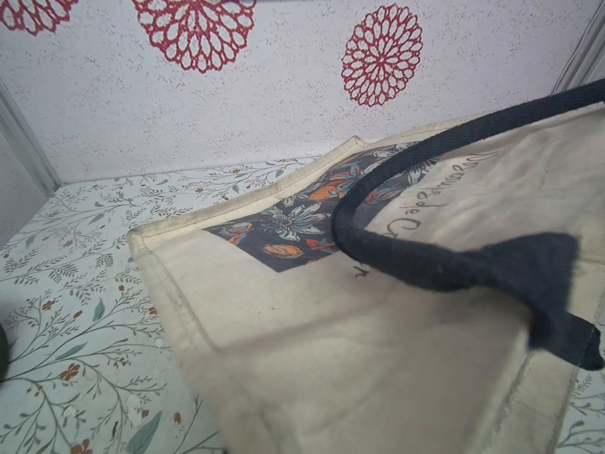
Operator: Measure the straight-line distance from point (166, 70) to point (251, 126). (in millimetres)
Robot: 185
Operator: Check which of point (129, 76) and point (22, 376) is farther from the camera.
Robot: point (129, 76)
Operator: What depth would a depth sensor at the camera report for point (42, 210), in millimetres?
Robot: 417
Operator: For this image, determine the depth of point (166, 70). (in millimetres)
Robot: 450
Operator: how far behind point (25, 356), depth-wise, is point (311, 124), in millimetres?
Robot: 340
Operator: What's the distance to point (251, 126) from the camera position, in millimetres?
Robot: 549
